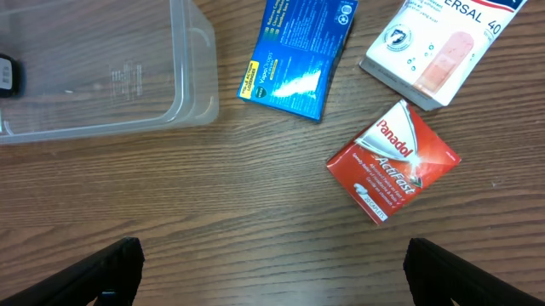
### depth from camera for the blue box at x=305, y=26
24.6 centimetres, roughly.

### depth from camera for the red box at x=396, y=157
23.4 centimetres, roughly.

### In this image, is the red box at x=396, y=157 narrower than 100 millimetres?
Yes.

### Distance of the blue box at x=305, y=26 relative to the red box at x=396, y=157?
~14.0 centimetres

